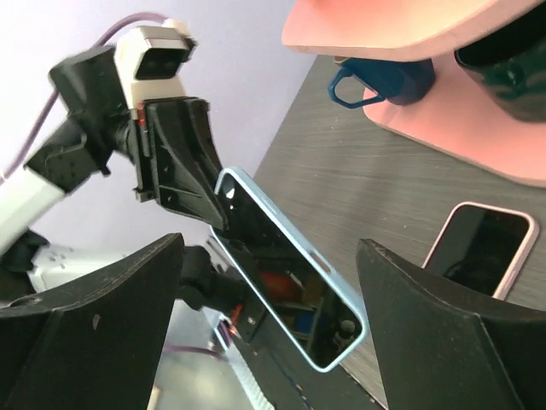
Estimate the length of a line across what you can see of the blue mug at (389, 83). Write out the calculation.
Physical size ≈ 12.3 cm
Edge pixels: (330, 83), (433, 83)
Apparent size = 433 - 330 = 103 px
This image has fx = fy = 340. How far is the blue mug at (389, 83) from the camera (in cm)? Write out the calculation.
Depth = focal length · physical size / apparent size = 340 · 12.3 / 103 = 40.6 cm
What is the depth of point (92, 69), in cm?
31.6
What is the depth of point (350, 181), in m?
0.494
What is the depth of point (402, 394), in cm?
9.6
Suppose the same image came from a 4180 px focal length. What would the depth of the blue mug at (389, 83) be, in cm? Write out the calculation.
Depth = focal length · physical size / apparent size = 4180 · 12.3 / 103 = 499.2 cm
